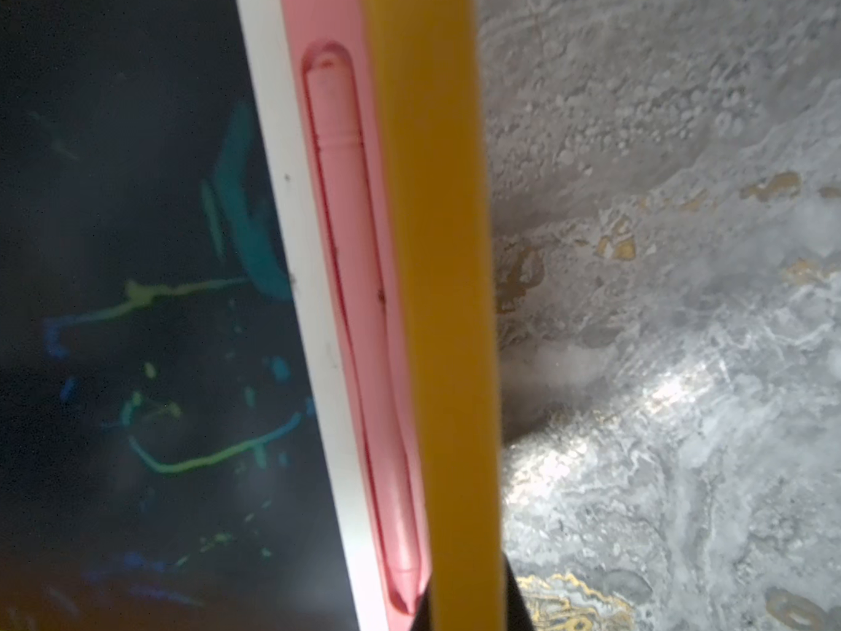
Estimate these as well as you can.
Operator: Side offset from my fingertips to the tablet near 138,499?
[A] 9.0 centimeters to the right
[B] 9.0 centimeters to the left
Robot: B
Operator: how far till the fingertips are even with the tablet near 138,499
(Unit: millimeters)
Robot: 17 millimeters
